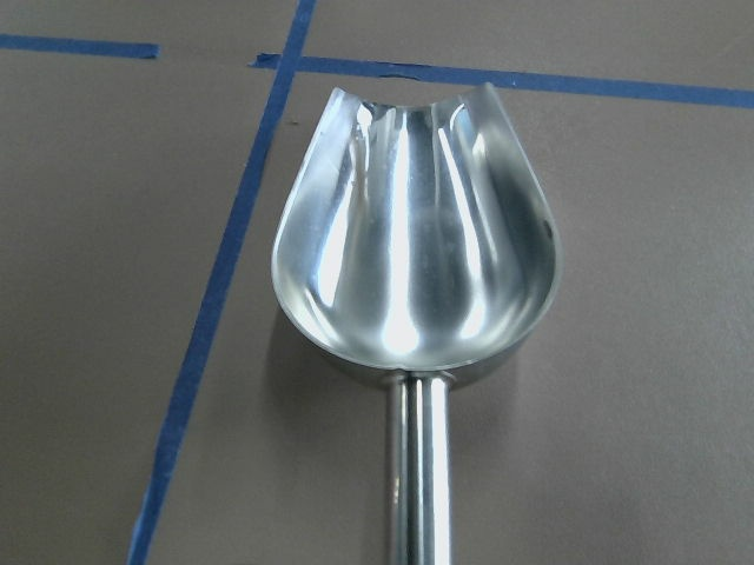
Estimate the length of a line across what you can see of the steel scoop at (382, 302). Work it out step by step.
Physical size: about 9.0 cm
Endpoints: (272, 259), (509, 351)
Size in the image = sqrt((509 - 272)^2 + (351 - 259)^2) = 254 px
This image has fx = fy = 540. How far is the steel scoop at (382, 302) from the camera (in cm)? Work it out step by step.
Depth = focal length * physical size / size in the image = 540 * 9.0 / 254 = 19.1 cm
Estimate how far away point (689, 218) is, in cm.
23.1
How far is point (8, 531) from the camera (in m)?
0.200
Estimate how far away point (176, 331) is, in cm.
22.7
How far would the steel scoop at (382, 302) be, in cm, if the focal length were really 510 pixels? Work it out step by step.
Depth = focal length * physical size / size in the image = 510 * 9.0 / 254 = 18.1 cm
